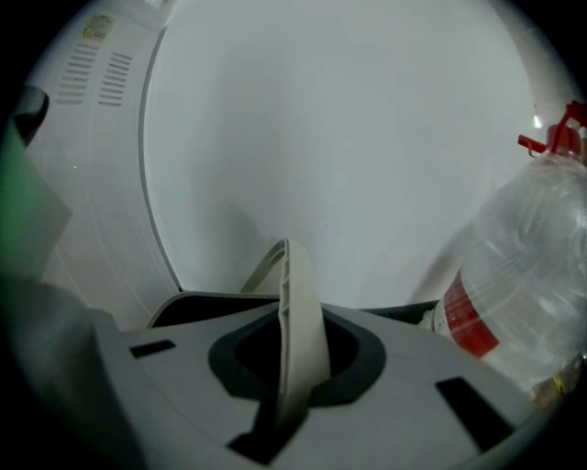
Operator: Where along the depth axis is the surface at <385, 183>, counting from the camera? (Unit: mm) Leave out the unit.
Robot: 164
Operator: For this image, determine the depth of the surface at <396, 304>. (Unit: mm) Leave out the unit.
Robot: 254
Operator: The surface at <338, 271> and the surface at <396, 171>: which one is nearer to the camera?
Robot: surface at <396, 171>
Operator: The surface at <399, 251> is how far from the camera? (Unit: mm) Leave out the unit.
Robot: 206
Operator: Guess how far the surface at <336, 209> is from the lens. (Unit: mm) Leave out the unit.
Robot: 190
Operator: Depth estimate for the surface at <260, 181>, please. (Unit: mm) Leave out the unit.
Robot: 183
